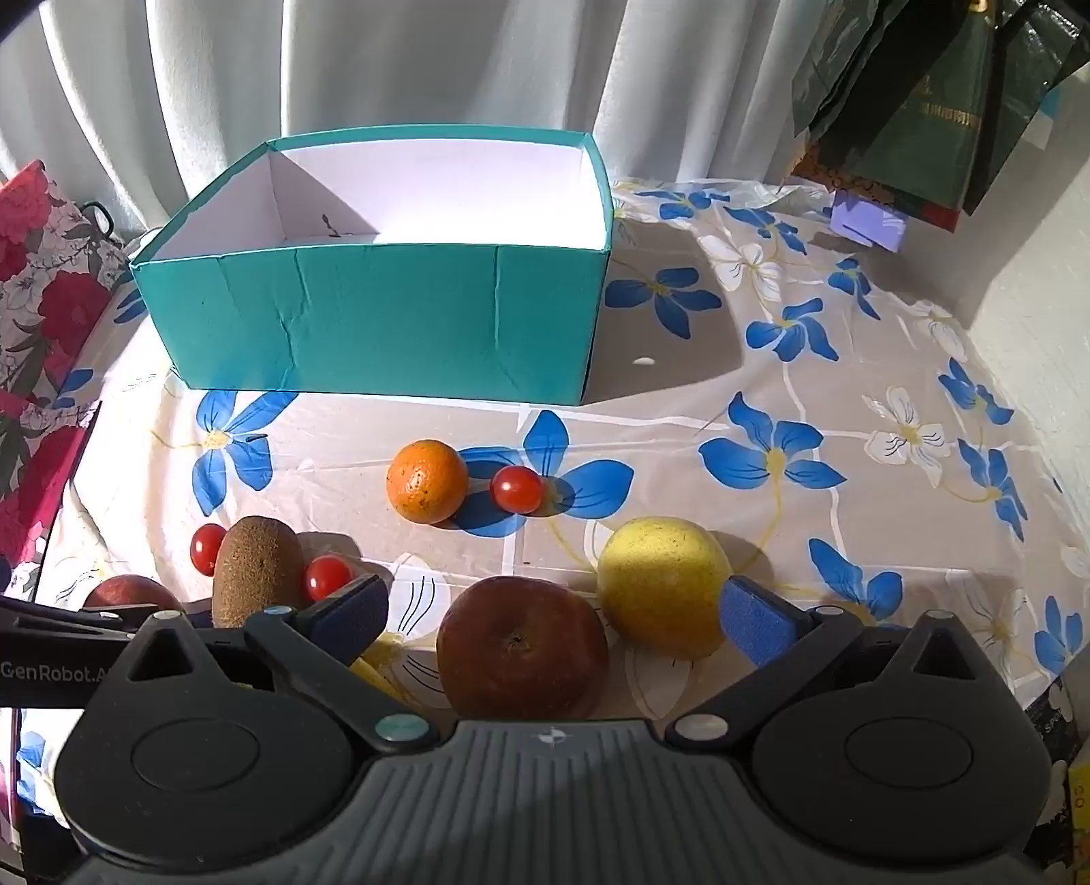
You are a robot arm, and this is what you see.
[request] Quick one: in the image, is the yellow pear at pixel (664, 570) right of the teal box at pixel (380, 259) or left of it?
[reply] right
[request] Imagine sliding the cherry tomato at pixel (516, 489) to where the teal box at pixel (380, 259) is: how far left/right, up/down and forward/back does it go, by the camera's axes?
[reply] 0.065 meters to the left, 0.112 meters up and 0.031 meters back
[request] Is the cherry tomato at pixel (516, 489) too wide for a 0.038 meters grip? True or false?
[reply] false
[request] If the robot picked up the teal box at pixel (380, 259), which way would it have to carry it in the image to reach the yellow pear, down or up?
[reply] down
